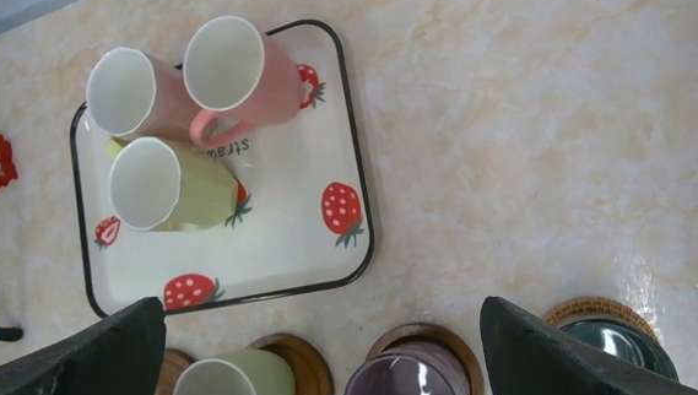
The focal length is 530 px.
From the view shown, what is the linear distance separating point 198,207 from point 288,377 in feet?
0.588

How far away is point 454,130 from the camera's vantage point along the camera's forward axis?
1.611ft

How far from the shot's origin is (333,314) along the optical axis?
0.512m

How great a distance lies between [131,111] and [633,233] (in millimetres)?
451

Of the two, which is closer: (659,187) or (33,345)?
(659,187)

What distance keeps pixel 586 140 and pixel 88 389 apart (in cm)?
44.1

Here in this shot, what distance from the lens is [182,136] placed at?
0.510 meters

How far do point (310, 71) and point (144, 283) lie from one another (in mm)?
300

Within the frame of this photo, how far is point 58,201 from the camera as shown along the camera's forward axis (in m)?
0.652

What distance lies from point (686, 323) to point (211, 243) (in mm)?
441

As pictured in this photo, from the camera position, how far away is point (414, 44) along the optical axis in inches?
20.20

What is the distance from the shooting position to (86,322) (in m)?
0.618

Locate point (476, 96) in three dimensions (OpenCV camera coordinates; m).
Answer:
(0.114, -0.091, 0.487)

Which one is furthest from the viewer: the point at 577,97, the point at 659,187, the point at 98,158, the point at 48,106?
the point at 48,106

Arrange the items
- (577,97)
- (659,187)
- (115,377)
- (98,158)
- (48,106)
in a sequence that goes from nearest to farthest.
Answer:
1. (115,377)
2. (659,187)
3. (577,97)
4. (98,158)
5. (48,106)

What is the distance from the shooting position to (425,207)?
1.617ft

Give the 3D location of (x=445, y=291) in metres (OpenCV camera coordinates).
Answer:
(0.087, 0.085, 0.477)

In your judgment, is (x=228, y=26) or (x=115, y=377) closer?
(x=115, y=377)

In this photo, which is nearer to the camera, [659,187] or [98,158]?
[659,187]

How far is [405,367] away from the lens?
461 mm

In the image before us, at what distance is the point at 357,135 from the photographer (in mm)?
522

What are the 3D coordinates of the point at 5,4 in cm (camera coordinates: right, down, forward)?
(-45.9, -25.7, 70.6)

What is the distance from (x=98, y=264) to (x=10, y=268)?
6.20 inches
